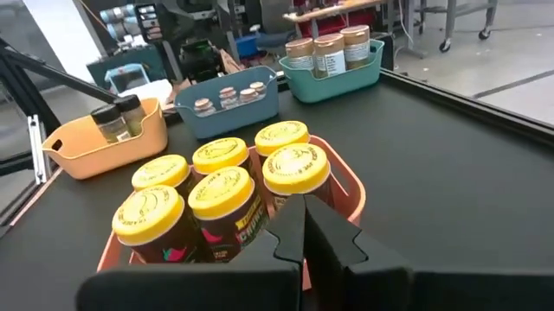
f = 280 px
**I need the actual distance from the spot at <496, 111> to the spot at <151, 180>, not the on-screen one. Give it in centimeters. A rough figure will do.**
44 cm

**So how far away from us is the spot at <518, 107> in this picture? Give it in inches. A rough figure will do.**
78 in

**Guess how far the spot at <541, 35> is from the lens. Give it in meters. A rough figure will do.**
3.06 m

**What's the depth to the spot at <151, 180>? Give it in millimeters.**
228 mm

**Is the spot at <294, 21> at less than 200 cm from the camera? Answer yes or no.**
No

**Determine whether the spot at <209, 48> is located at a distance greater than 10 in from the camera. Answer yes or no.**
Yes

